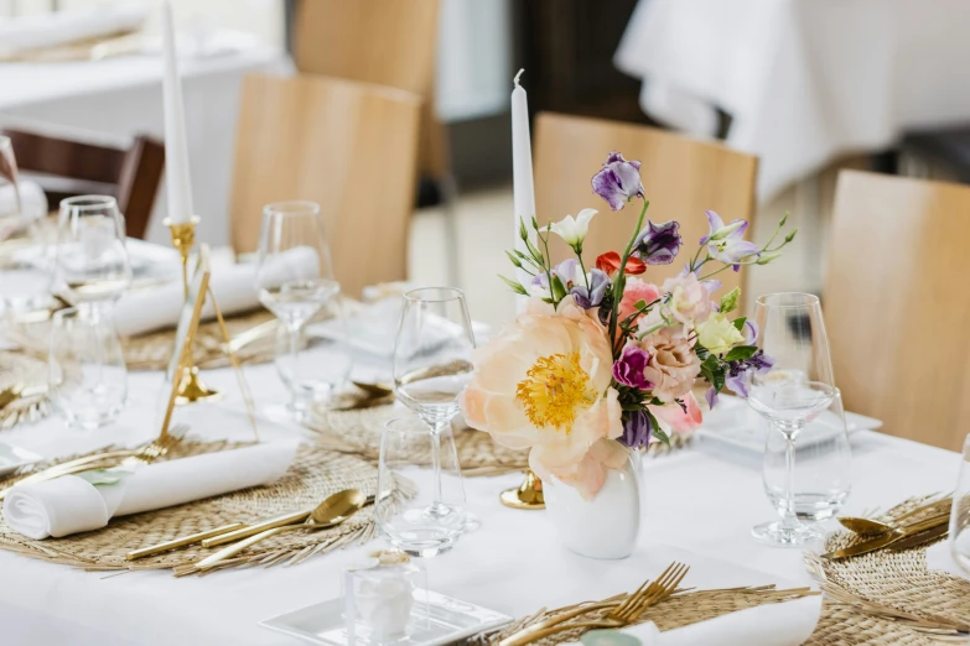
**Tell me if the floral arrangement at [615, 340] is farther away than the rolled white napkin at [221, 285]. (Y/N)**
N

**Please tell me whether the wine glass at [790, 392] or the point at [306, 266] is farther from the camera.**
the point at [306, 266]

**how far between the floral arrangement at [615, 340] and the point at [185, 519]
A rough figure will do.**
about 42 centimetres

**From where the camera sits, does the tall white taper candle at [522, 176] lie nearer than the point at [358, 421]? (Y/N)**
Y

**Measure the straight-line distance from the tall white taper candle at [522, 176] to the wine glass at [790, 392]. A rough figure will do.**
about 29 centimetres

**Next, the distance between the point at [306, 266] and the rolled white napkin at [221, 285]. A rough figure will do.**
about 33 centimetres

